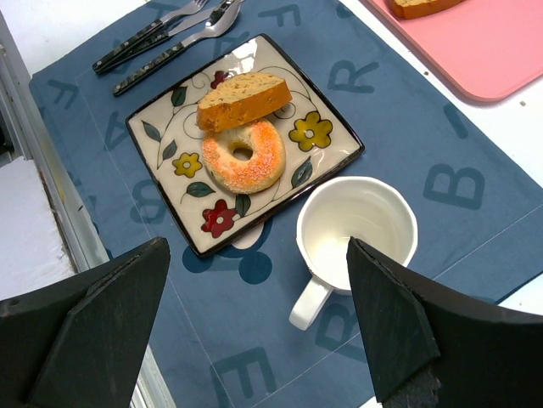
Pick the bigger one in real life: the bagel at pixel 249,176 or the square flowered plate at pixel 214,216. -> The square flowered plate
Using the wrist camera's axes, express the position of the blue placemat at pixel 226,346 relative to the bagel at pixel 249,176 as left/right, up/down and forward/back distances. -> 2.2 centimetres left, 16.7 centimetres down, 1.2 centimetres back
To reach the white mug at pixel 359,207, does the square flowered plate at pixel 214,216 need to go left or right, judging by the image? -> Right
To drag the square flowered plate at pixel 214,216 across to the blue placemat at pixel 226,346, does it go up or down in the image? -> Down
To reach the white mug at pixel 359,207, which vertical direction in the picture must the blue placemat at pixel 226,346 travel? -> Up
